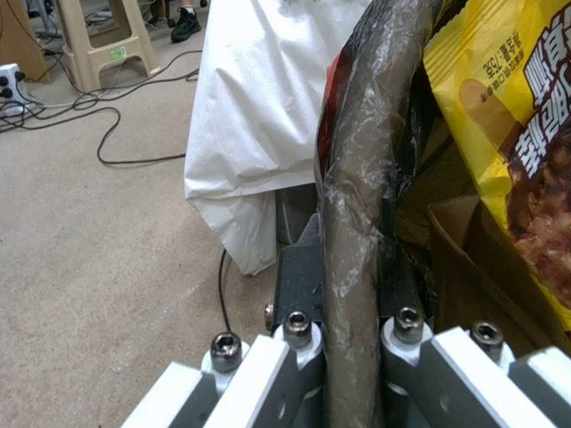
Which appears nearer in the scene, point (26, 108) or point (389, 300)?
point (389, 300)

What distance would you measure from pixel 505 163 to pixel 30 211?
41.73 inches

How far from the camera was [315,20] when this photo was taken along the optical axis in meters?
0.40

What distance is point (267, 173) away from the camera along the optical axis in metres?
0.43

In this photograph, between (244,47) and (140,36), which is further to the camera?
(140,36)

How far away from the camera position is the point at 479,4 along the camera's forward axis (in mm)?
117

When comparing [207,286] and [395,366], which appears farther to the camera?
[207,286]

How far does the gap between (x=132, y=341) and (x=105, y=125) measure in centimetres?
80.7

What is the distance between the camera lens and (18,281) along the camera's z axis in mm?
757

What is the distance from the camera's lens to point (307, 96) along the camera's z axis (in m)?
0.40

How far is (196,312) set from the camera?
60.7 cm

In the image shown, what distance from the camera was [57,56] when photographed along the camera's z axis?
1.78 m

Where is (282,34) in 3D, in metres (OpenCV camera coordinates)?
(-0.002, -0.145, 0.399)

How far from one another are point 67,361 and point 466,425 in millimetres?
656

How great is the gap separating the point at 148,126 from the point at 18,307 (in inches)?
22.84

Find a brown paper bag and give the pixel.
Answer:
[474, 272]

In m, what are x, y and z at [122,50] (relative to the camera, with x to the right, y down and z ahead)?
(-0.648, -0.487, 1.507)

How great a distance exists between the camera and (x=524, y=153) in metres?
0.12
